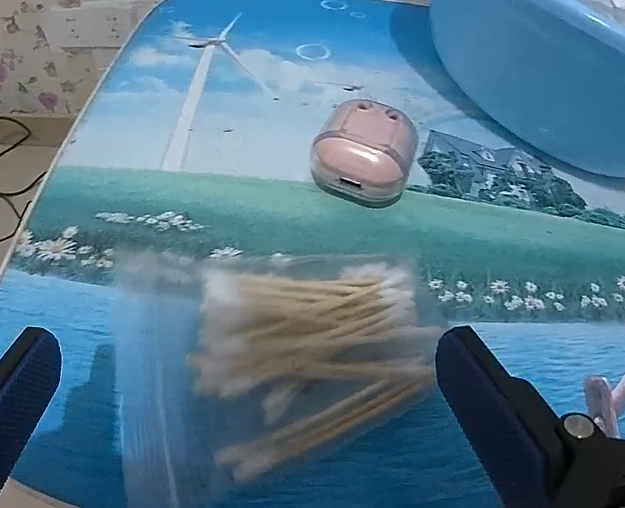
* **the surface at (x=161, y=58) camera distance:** 0.244 meters
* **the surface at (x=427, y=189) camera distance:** 0.199 meters
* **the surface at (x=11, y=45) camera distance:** 0.694 meters
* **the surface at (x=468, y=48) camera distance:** 0.207 meters
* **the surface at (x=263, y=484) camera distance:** 0.122 meters
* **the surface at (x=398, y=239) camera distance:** 0.181 meters
